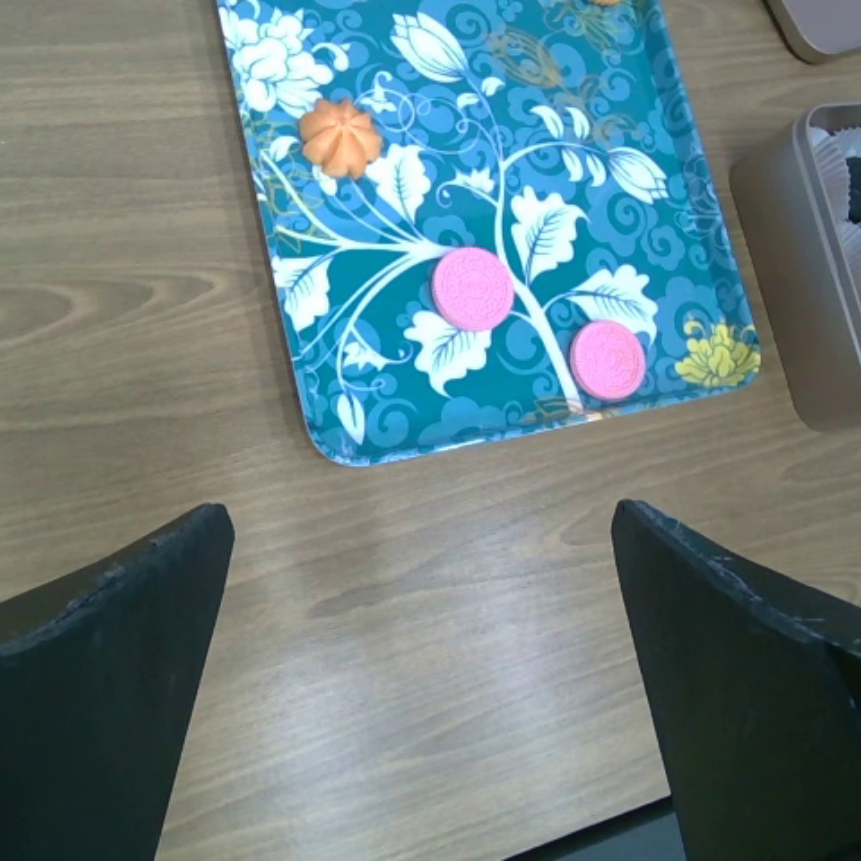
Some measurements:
Query: If I drag the orange cookie at pixel column 339, row 139 straight away from the pink cookie at pixel column 470, row 278, which way does it move in the image, right or left?
1) left
2) right
Result: 1
Query: When shrinking the frame from the right edge only, which survives the crop longest, the pink cookie at pixel column 470, row 278 or the orange cookie at pixel column 339, row 139?
1) the pink cookie
2) the orange cookie
Result: 2
